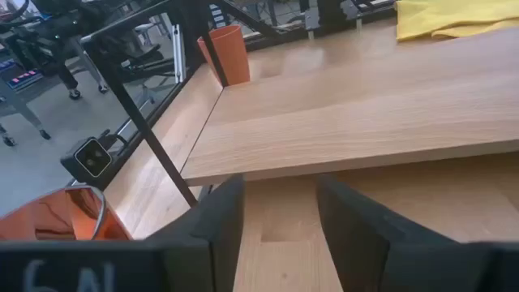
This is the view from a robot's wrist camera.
Operator: fingertips to the red-brown tumbler at pixel (69, 214), full move in tool frame pls
No need to be exact.
Robot: 13 centimeters to the left, 4 centimeters down and 4 centimeters forward to reach the red-brown tumbler at pixel (69, 214).
